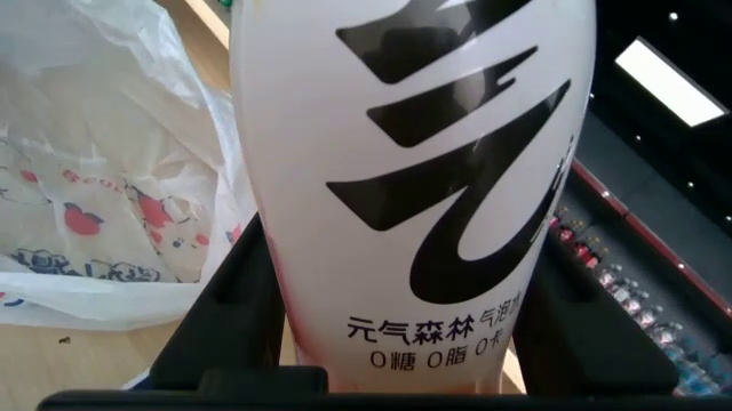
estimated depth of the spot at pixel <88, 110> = 359 millimetres
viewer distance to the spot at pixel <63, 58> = 327 millimetres
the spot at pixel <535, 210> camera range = 68 millimetres
